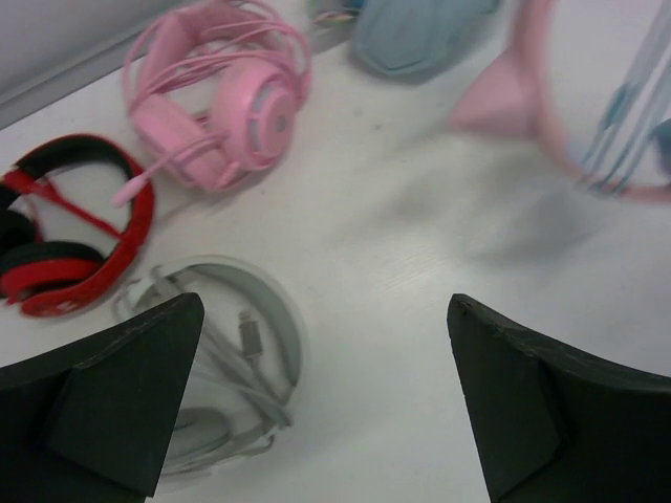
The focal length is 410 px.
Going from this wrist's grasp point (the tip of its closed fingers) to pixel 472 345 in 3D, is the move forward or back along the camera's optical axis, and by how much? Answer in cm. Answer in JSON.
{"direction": "back", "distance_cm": 2.7}

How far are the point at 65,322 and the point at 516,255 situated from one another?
0.47 m

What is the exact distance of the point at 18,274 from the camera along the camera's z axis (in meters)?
0.36

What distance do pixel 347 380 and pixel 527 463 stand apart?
1.072 feet

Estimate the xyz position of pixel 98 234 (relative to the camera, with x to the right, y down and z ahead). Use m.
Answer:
(-0.259, -0.024, 0.437)

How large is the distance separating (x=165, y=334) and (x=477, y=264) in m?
0.34

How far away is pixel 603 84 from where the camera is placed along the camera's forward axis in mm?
417

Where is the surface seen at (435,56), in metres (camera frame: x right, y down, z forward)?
(0.093, -0.193, 0.390)

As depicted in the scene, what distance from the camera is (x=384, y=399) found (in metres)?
0.40

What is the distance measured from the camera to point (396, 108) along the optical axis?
43.3cm

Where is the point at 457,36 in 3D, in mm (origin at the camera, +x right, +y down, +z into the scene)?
(111, -205, 377)

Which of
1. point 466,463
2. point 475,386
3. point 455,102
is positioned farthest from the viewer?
point 455,102

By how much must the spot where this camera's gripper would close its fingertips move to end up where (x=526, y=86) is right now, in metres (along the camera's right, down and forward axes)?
(0.104, -0.105, 0.062)

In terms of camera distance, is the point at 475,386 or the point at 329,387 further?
the point at 329,387

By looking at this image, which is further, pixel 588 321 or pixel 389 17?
pixel 588 321

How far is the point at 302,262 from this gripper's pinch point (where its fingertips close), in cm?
27.4

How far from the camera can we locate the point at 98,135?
1.502 feet

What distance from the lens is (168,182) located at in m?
0.45

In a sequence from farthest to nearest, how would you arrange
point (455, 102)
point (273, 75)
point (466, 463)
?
point (455, 102) > point (466, 463) > point (273, 75)

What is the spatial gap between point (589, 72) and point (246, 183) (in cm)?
37.6

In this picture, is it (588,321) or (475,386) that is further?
(588,321)

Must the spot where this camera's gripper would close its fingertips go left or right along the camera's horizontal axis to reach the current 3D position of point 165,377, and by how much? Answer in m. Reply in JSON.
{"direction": "left", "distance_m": 0.046}

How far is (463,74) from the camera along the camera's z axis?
1.415 feet

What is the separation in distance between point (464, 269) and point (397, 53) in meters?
0.22

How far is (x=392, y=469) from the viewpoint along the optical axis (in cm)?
39.0

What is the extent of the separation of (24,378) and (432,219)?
379 mm

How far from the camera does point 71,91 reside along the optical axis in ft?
1.57
